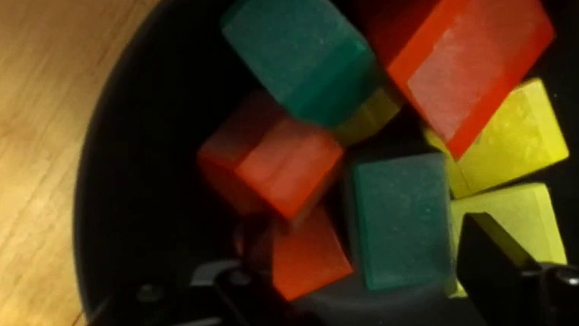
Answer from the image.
<question>How far away does the point at 431,32 sit from the point where this was shot (cm)?</question>
<answer>13.2 centimetres.</answer>
<question>How far away does the point at 43,196 sit from the point where this was shot (cm)?</question>
<answer>19.4 centimetres.</answer>
<question>How far away does the point at 506,37 sit from the point where this was shot (cm)?</question>
<answer>14.2 centimetres.</answer>
<question>How far away does the point at 145,196 sit from the point where this was shot (cm)?</question>
<answer>14.7 centimetres.</answer>
